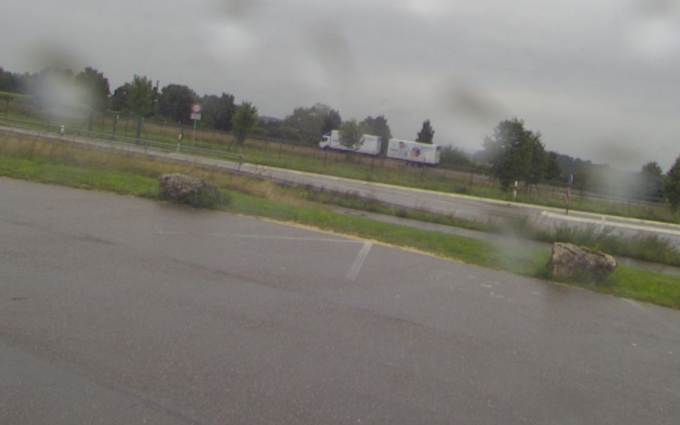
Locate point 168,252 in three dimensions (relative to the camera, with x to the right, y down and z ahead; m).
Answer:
(-1.93, 0.43, 8.24)

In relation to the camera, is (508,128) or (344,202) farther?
(508,128)

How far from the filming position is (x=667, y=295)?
31.0 feet

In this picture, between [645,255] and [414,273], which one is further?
[645,255]

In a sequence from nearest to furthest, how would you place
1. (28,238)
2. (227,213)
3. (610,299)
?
(28,238), (610,299), (227,213)

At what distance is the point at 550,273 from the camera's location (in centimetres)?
969

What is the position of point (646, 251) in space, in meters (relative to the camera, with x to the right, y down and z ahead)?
(9.25, 1.10, 21.85)

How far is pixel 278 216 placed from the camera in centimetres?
1237

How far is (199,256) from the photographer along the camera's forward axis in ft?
27.2

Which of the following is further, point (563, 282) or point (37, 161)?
point (37, 161)

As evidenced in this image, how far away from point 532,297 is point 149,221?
534 centimetres

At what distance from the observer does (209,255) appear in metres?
8.40

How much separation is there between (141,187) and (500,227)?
13569mm

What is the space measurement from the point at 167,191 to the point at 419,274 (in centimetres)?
556

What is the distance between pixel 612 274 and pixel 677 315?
1.56 metres

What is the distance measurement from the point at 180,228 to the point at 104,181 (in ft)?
15.6

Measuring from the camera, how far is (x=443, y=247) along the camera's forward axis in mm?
11324

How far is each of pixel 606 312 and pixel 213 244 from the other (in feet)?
15.5

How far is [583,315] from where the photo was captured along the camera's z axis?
7572 millimetres

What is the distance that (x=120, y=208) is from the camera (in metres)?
11.2

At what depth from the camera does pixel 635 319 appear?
767 centimetres

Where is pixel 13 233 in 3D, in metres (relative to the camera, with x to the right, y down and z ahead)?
(-3.68, 0.22, 8.27)

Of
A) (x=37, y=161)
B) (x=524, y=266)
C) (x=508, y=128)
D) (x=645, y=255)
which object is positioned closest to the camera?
(x=524, y=266)
